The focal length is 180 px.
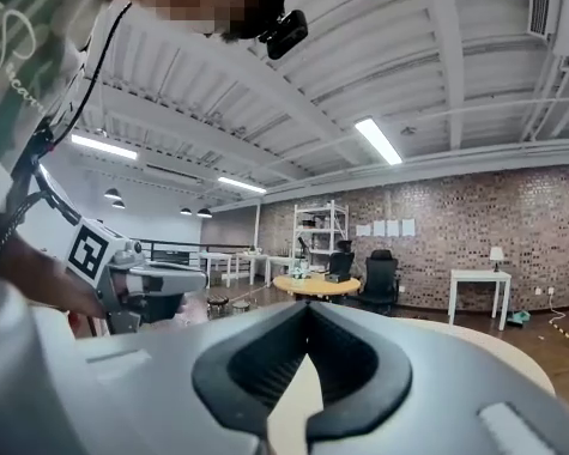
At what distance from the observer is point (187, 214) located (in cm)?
560.3

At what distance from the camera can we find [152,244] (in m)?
3.895

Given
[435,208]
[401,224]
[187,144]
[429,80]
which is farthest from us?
[187,144]

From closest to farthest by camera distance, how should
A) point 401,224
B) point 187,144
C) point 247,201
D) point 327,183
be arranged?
point 401,224 → point 187,144 → point 327,183 → point 247,201

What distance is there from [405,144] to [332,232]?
2.061m

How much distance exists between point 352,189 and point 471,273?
8.699ft

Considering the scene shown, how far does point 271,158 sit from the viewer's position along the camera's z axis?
350.1 cm

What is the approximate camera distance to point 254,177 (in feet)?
16.111

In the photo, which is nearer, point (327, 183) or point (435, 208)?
point (435, 208)

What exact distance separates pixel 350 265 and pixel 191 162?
4244mm

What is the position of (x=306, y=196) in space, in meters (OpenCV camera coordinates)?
(0.536, -0.770, 4.441)

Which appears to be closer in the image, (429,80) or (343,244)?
(429,80)

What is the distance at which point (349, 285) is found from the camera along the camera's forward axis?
1.799 metres

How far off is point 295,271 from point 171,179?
4.436 metres

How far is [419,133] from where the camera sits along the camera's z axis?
2103mm

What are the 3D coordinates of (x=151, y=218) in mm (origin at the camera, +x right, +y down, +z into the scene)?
(-3991, -205, 4876)

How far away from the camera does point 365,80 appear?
145.6cm

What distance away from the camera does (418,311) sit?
2.383 metres

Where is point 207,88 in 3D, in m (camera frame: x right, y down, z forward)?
(-1.005, -1.684, 1.804)

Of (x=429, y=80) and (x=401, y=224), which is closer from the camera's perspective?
(x=429, y=80)

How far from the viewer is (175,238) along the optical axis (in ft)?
17.568

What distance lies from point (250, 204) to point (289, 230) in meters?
1.704

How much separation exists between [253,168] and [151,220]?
352.7 cm
